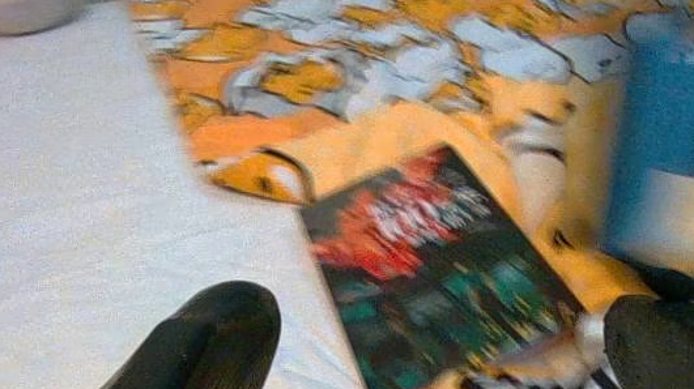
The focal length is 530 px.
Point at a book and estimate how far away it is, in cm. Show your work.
Location: (438, 282)
Opposite edges: (336, 306), (522, 232)
Size in pixels = sqrt((522 - 336)^2 + (306 - 232)^2) = 200 px
True size: about 13.7 cm
Distance = focal length * true size / size in pixels = 530 * 13.7 / 200 = 36.3 cm
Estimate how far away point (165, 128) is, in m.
0.59
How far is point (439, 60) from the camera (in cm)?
66.4
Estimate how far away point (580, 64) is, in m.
0.62
